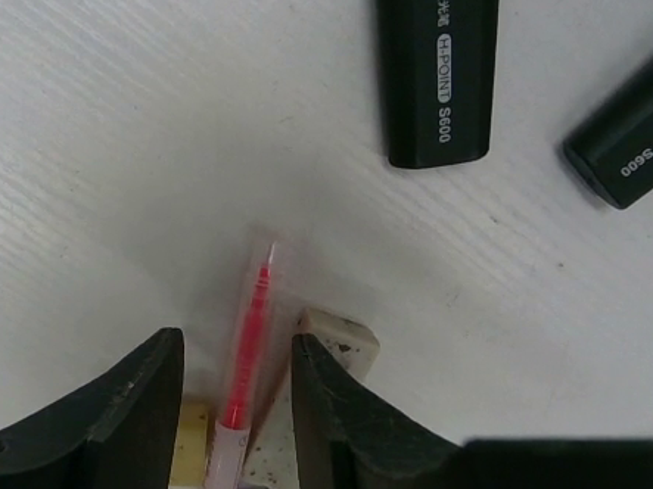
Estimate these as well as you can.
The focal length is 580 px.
Measure the sideways offset of the tan eraser at (270, 467) from the jaws.
Answer:
Right 1.0 cm.
What's the distance from the claw tips to the yellow eraser at (189, 467)?
a. 7.6 cm
b. 4.0 cm
Answer:
b
What's the distance between the gripper's fingertips and the pink-red pen?
a. 6.5 cm
b. 3.9 cm
c. 2.4 cm
d. 10.6 cm
Answer:
c
